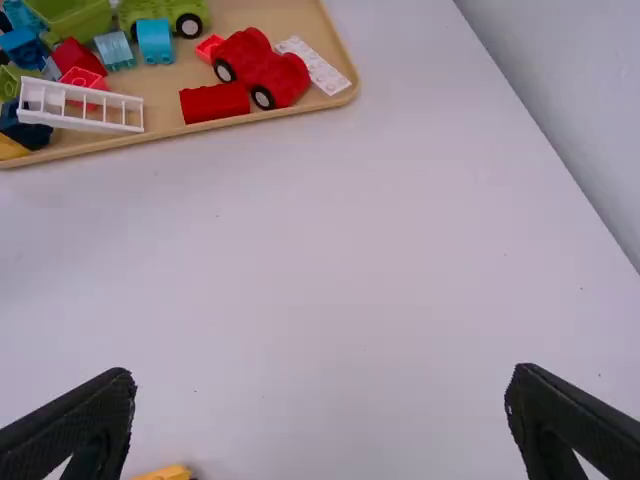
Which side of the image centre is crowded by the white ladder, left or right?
left

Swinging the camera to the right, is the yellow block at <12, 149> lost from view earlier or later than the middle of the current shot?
earlier

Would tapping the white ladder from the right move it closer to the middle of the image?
no

